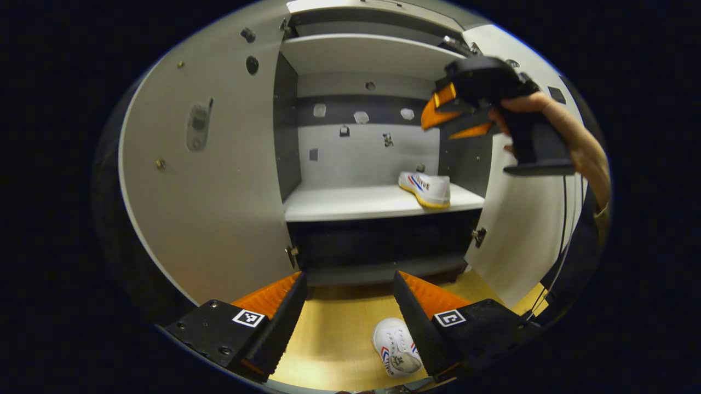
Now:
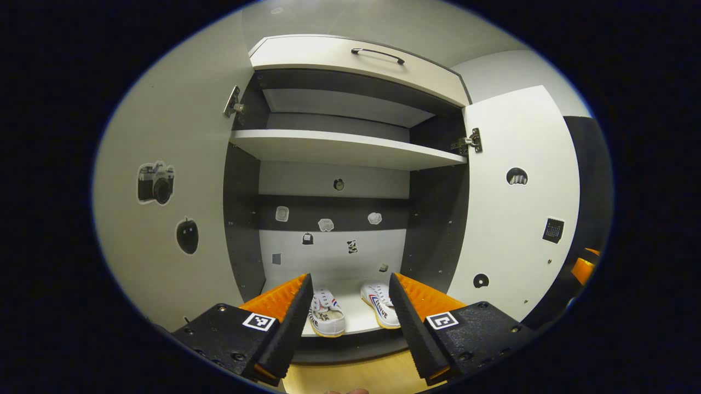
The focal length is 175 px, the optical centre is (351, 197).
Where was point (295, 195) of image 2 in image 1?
[330, 95]
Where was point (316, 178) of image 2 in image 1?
[350, 81]
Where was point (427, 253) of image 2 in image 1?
[460, 146]
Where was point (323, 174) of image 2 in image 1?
[356, 78]
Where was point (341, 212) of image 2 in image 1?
[375, 107]
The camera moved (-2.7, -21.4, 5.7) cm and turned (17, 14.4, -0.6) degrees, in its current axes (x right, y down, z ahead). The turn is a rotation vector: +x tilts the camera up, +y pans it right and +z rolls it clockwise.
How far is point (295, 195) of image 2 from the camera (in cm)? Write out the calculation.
Same point in image 1: (330, 95)
Lens distortion: too large to triangulate
Depth by eye ≈ 45.5 cm
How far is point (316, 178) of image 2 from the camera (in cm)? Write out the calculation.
Same point in image 1: (350, 81)
Lens distortion: too large to triangulate
Depth by eye ≈ 47.0 cm
